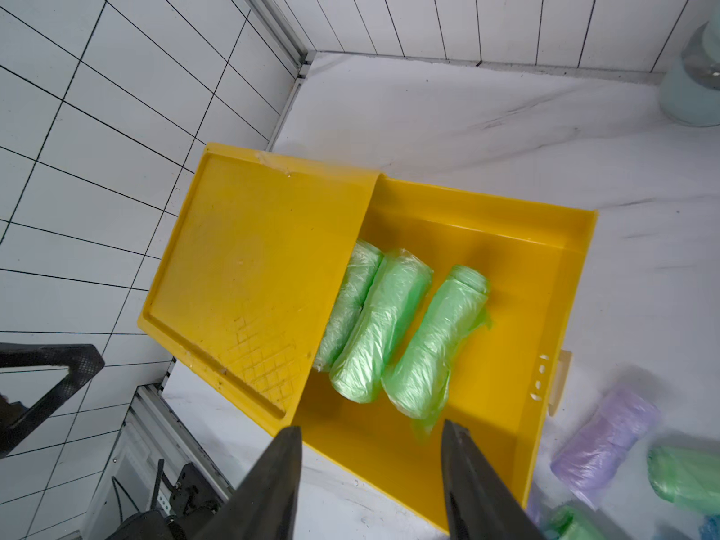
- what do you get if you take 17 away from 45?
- 45 minus 17 is 28.
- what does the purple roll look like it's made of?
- thin plastic film
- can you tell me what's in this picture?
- a yellow box with a partly open cover sits on a white marbled surface with green bag rolls inside, more green and purple rolls lie nearby, and dark gripper fingers show at the bottom edge.
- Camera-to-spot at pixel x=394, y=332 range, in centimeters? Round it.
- 22 centimetres
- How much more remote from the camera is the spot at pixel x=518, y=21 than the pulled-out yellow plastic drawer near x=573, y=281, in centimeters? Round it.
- 19 centimetres
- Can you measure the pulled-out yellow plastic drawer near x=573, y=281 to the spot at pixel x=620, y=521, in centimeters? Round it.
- 27 centimetres
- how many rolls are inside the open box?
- three rolls
